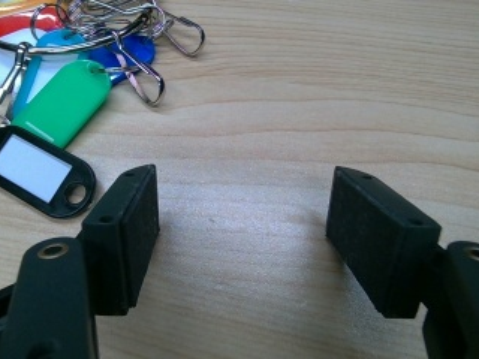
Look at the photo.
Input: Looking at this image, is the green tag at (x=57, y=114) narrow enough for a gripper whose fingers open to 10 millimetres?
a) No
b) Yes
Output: a
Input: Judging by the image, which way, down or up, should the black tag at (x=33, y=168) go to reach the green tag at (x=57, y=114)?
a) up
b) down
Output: a
